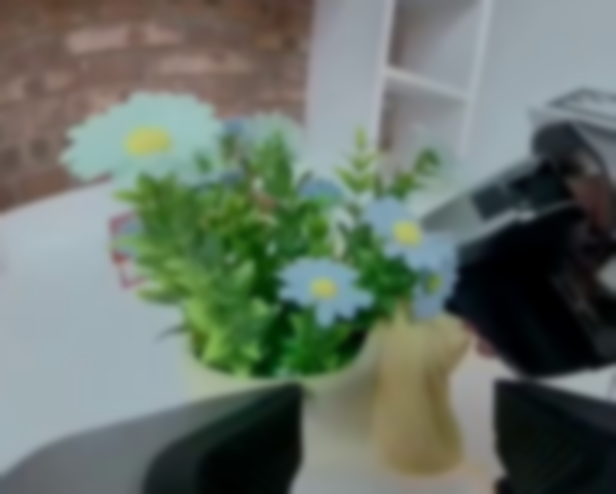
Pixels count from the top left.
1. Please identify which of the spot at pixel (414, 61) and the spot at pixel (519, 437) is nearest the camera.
The spot at pixel (519, 437)
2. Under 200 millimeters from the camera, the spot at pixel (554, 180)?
Yes
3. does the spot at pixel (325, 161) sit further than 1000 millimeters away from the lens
No
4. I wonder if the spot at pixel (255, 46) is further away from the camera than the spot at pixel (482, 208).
Yes
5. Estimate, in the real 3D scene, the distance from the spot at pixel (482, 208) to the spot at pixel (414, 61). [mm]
671 millimeters
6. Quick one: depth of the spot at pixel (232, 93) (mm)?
557 millimeters
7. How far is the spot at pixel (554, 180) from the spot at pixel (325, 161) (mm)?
481 millimeters
